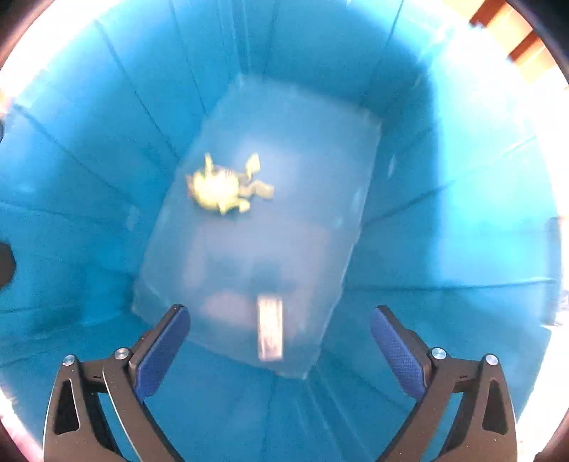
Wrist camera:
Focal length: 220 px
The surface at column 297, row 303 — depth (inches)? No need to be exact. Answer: I'd estimate 12 in.
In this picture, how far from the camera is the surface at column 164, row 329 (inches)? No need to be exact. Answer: It's about 3 in away.
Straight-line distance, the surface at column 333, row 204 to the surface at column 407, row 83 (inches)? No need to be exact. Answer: Best guess: 10 in.
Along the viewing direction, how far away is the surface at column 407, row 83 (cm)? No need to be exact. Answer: Depth: 25 cm.
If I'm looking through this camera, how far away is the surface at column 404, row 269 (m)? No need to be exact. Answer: Close to 0.20 m.
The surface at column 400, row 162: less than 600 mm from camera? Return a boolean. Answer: true
